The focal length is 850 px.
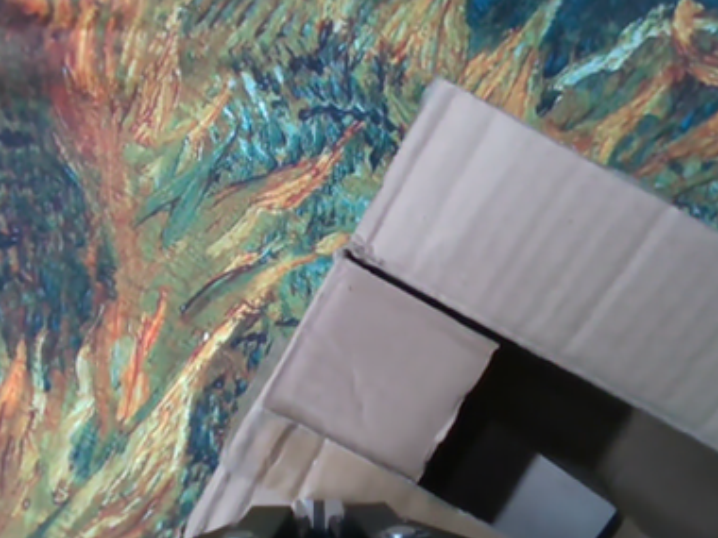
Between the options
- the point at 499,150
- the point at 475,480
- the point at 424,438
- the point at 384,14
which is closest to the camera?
the point at 499,150

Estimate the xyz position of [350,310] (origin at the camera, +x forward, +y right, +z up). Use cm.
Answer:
(24.7, -0.2, -1.2)

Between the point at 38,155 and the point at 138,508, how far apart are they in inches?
6.74

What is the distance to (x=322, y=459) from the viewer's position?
0.820 feet

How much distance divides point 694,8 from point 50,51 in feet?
0.93

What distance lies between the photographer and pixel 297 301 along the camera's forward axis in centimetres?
39.0

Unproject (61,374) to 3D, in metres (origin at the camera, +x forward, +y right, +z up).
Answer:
(0.397, -0.140, -0.050)

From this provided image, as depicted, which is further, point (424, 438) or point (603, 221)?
point (424, 438)

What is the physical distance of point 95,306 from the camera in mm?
394

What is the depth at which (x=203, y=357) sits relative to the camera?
1.292ft

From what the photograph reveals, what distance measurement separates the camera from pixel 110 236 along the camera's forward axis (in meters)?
0.39

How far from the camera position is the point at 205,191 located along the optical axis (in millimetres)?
389

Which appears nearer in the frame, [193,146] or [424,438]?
[424,438]

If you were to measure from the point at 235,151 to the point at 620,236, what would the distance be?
0.21 meters

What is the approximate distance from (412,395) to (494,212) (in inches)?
2.30

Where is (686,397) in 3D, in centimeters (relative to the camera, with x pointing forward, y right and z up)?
(24.1, 9.1, -3.6)

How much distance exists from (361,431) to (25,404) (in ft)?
0.71

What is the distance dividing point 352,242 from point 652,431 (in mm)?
209

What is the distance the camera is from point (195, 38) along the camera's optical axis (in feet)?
1.25

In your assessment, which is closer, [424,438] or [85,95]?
[424,438]

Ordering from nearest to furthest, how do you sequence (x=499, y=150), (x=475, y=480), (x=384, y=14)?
(x=499, y=150) → (x=475, y=480) → (x=384, y=14)

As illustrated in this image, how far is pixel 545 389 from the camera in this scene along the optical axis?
1.246 ft

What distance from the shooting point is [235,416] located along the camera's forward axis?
1.295 ft
